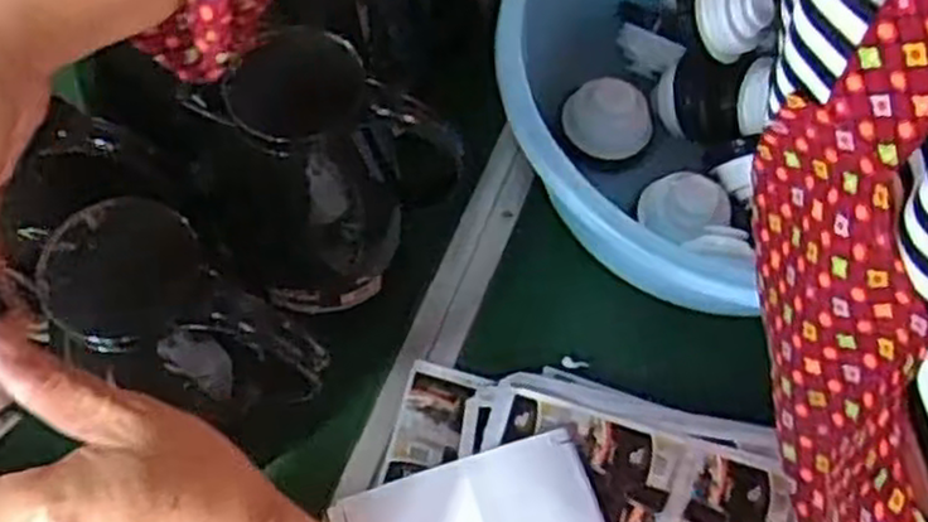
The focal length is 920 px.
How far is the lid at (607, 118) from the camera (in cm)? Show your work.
Endpoints: (560, 118), (651, 118)
True span: about 7.2 cm
Span in pixels = 651 - 560 = 91 px
Depth = focal length * true span / span in pixels = 920 * 7.2 / 91 = 72.8 cm
